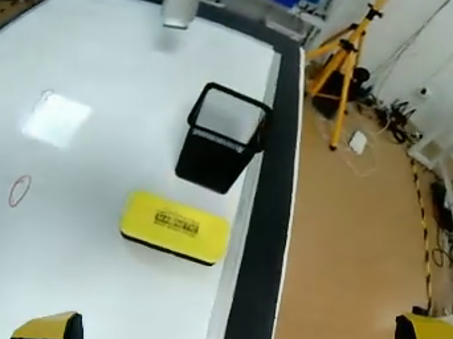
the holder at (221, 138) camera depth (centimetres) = 26.1
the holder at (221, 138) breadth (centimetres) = 7.2
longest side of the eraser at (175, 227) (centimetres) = 11.4
